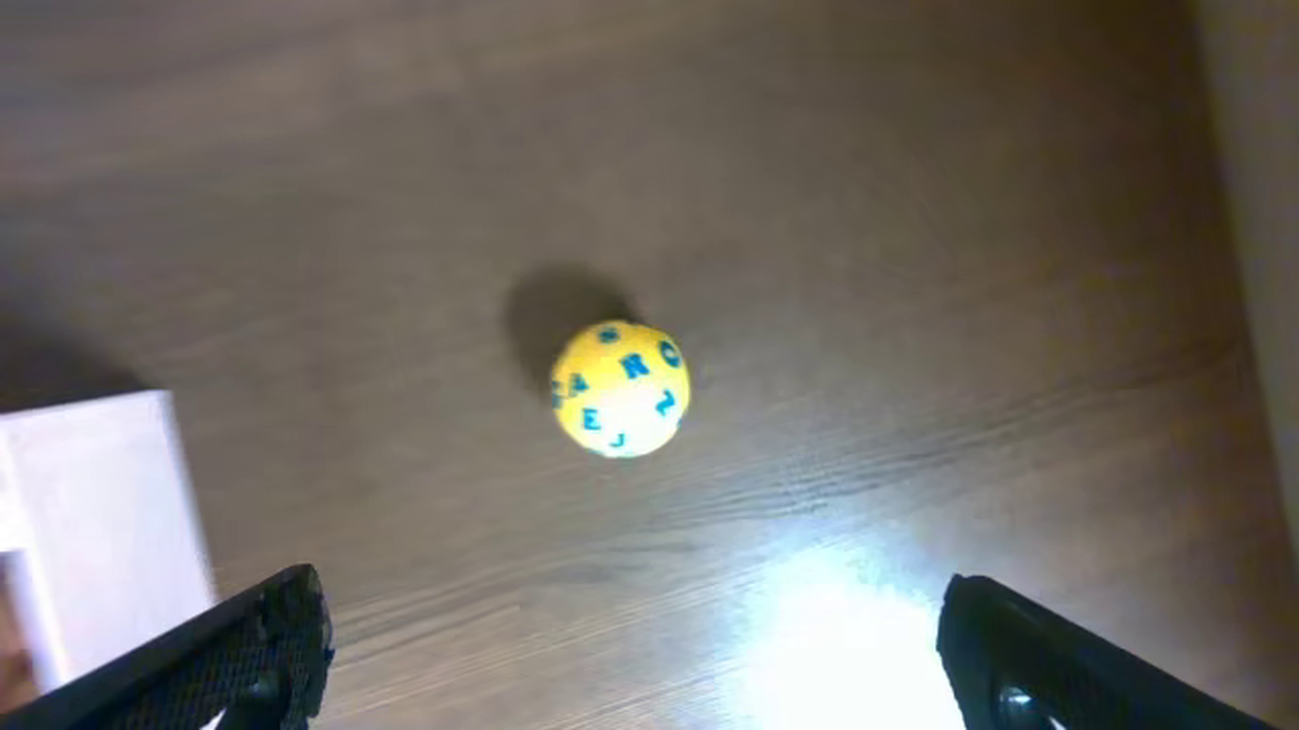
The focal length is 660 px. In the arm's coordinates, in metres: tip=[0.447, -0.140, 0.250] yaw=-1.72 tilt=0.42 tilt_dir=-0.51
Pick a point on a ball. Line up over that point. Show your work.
Ball: pixel (620, 376)
Where the gripper would land: (575, 422)
Gap right in the image ~ 0.019 m
Gap up in the image ~ 0.022 m
Image right, in the arm's axes = (cos(yaw), sin(yaw)) = (cos(-1.72), sin(-1.72)) = (-0.149, -0.989)
Image up, in the arm's axes = (-sin(yaw), cos(yaw)) = (0.989, -0.149)
Move = gap right * image right + gap up * image up = 0.019 * (-0.149, -0.989) + 0.022 * (0.989, -0.149) = (0.019, -0.022) m
Goal = tip + move = (0.447, -0.140) + (0.019, -0.022) = (0.466, -0.162) m
Distance to move = sqrt(0.019**2 + (-0.022)**2) = 0.029 m
Lined up before the move (within 0.02 m)? 0.029 >= 0.02, so no
